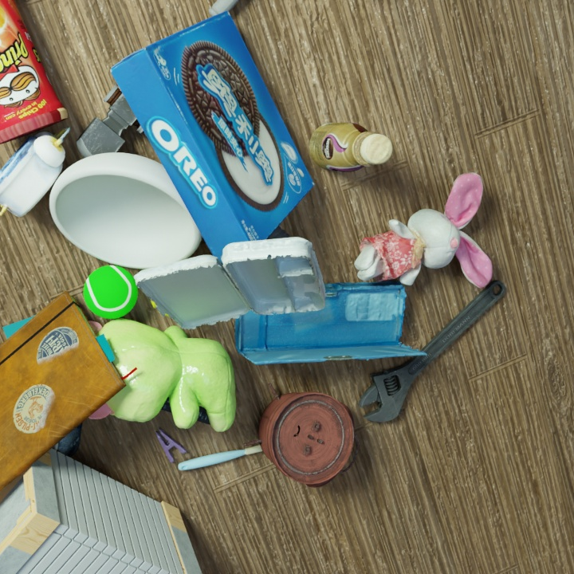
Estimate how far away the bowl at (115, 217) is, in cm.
84.8
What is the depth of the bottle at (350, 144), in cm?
86.6
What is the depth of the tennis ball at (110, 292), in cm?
89.2
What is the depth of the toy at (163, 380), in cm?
88.7
